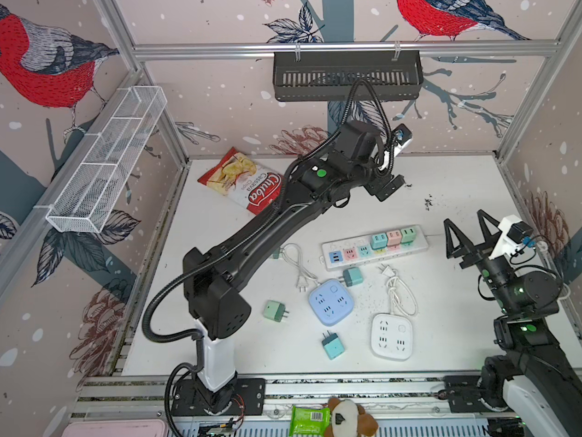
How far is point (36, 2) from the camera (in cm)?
67.0
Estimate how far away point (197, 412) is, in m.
0.727
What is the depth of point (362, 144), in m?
0.568
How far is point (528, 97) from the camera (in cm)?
107.2
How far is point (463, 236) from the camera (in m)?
0.658
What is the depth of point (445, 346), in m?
0.814
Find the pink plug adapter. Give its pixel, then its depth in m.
(394, 237), 0.936 m
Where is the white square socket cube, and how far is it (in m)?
(392, 334), 0.810 m
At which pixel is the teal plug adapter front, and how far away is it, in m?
(334, 348), 0.798 m
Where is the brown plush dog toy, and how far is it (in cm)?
(350, 422), 68.9 cm
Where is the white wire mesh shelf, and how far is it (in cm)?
(85, 206), 70.6 cm
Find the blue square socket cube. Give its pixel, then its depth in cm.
(332, 302), 86.3 cm
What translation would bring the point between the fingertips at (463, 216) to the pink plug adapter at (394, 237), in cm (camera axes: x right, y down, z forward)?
-10.6, 7.9, 20.9
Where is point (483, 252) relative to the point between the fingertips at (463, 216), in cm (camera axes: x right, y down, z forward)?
0.3, 6.2, -8.4
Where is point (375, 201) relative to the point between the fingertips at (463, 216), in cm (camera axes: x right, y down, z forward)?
-19.5, -3.2, -2.4
